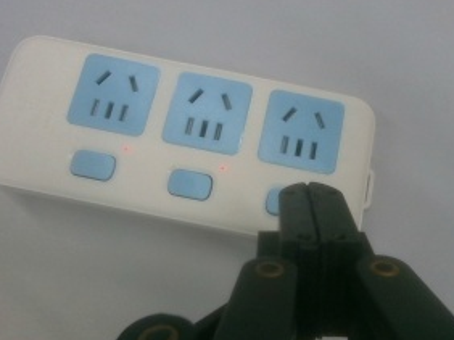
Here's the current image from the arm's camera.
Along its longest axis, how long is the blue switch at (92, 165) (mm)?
Around 17 millimeters.
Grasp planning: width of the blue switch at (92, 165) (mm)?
Around 12 millimeters.
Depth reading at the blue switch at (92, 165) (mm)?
Around 146 millimeters.
